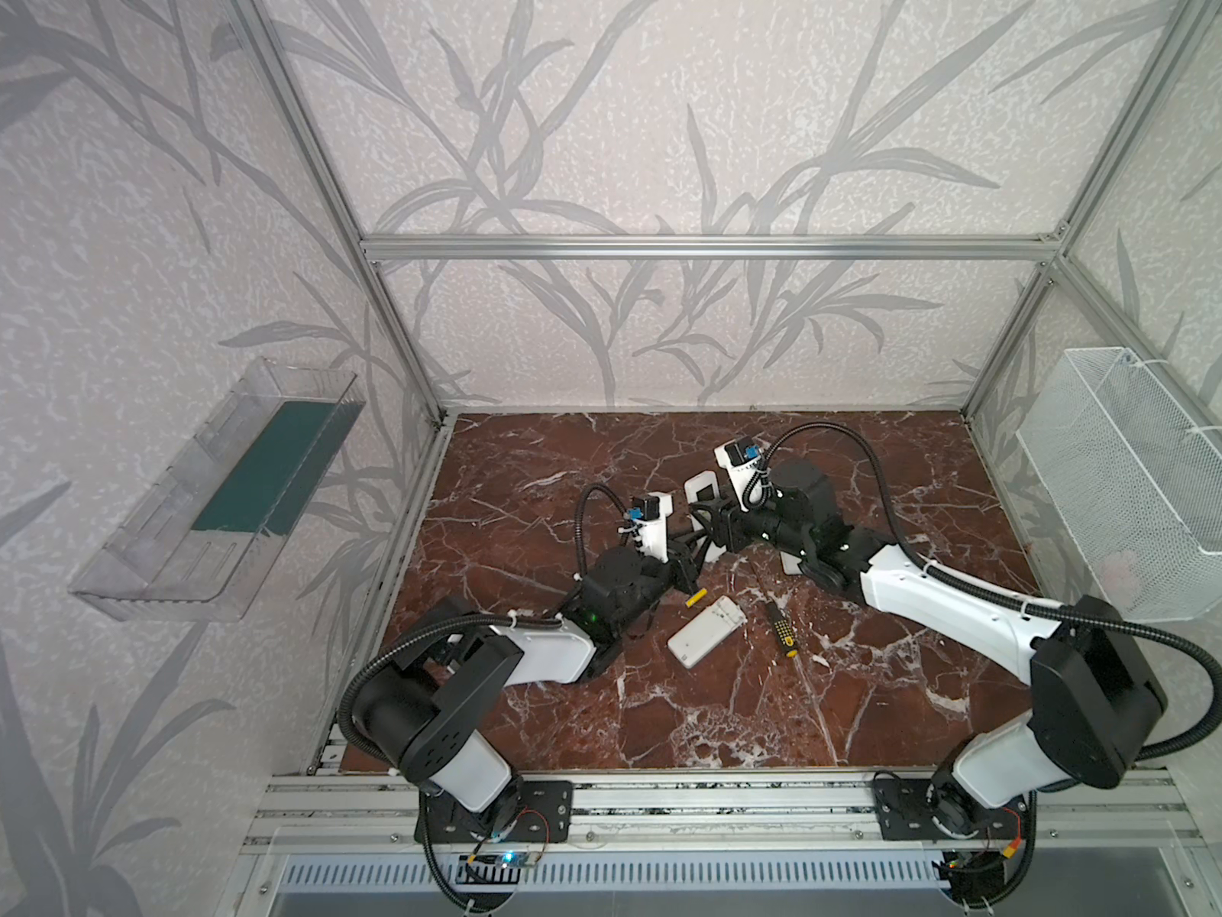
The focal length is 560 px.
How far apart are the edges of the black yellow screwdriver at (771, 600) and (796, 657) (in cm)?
9.9
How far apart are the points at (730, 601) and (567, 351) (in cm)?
60.7
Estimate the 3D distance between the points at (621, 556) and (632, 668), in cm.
28.8
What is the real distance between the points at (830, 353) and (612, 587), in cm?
75.7
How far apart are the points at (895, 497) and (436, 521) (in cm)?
88.8
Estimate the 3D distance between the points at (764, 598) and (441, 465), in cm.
70.4
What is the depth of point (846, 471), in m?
1.15
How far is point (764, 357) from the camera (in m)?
1.20
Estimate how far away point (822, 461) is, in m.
1.17
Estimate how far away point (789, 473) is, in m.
0.66
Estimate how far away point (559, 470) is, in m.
1.15
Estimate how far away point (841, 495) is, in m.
1.11
